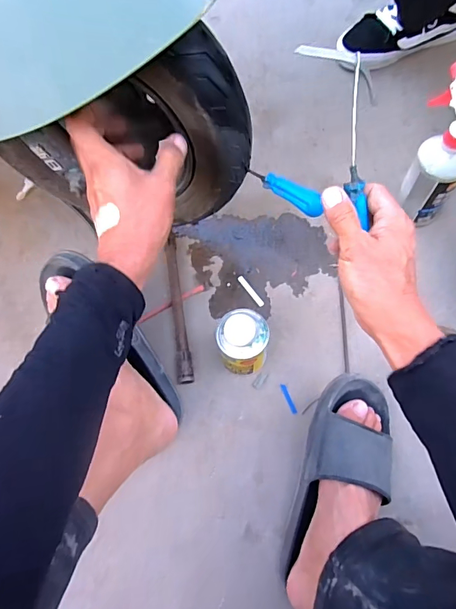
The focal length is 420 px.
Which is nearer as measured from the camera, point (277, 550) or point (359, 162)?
point (277, 550)

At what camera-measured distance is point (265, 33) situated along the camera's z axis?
809 millimetres

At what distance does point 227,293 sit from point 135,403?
0.226 meters

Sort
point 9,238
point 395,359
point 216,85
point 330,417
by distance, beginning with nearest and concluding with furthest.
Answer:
point 395,359 → point 216,85 → point 330,417 → point 9,238

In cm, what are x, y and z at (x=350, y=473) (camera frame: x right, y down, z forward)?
(13.4, 18.6, 44.4)

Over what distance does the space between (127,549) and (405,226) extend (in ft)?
1.603

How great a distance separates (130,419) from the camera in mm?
466

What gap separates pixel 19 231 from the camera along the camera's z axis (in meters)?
0.678

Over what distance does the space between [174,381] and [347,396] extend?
0.234 m

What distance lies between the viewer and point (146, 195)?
368 millimetres

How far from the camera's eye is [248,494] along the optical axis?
0.526m

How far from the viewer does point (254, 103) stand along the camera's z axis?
2.491 ft

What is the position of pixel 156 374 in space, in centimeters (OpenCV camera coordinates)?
(-9.3, 9.2, 54.1)

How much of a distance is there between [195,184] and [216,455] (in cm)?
34.8

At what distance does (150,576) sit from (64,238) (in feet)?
1.610

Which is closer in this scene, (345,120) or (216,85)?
(216,85)

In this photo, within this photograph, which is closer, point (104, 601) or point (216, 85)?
point (216, 85)

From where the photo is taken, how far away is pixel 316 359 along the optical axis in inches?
22.81

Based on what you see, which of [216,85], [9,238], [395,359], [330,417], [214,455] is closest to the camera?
[395,359]

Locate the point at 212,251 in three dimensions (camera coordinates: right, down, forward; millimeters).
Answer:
(-24, -82, 657)

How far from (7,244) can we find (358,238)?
1.844ft

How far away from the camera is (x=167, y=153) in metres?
0.390

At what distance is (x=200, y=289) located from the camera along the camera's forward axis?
2.076ft
